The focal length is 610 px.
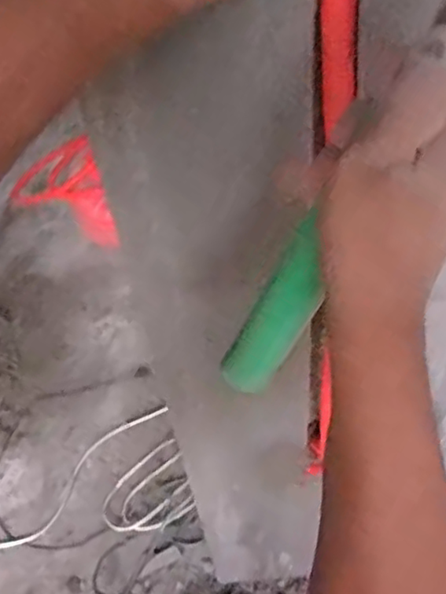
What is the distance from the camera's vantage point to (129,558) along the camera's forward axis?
1327mm

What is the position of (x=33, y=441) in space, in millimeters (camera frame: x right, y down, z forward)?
(-448, 335, 1496)

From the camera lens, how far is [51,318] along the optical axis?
5.572ft

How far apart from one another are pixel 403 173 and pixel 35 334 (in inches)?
60.58

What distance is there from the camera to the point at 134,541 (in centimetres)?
134.4

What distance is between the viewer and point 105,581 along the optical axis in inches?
51.48

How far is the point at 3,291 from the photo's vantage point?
5.724 feet

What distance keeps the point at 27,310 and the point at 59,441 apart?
410mm

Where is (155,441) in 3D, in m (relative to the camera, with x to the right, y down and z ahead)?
(-0.156, 0.330, 1.457)

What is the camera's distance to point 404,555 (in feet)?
0.831

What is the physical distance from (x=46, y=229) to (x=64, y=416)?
2.024 feet

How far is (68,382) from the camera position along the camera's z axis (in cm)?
156.5

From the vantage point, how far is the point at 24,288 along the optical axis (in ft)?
5.743

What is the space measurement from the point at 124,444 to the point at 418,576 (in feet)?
4.191

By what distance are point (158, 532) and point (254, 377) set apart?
1090mm

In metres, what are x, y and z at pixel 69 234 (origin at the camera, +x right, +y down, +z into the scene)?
(-0.460, -0.194, 1.838)

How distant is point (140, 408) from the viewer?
4.894 feet
